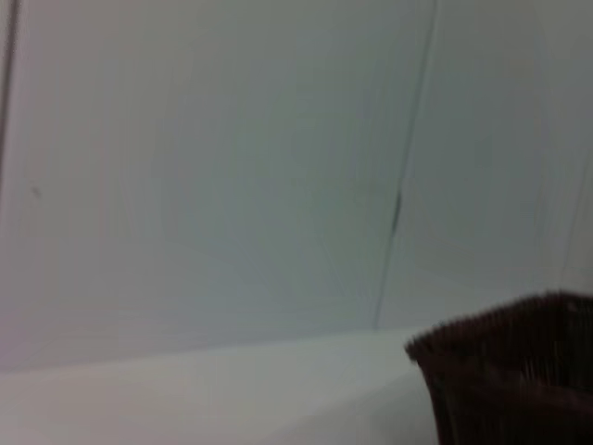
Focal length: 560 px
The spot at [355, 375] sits 0.543 meters from the camera.
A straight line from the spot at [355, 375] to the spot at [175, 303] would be 0.185 meters long.
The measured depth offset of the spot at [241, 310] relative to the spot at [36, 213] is 0.122 meters.
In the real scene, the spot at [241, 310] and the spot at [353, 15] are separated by 0.302 meters, point to point.
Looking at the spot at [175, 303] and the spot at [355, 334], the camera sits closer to the spot at [175, 303].
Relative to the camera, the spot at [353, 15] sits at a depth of 0.545 meters.
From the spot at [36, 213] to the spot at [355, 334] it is 0.366 meters.
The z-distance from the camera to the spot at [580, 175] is 0.820 meters.
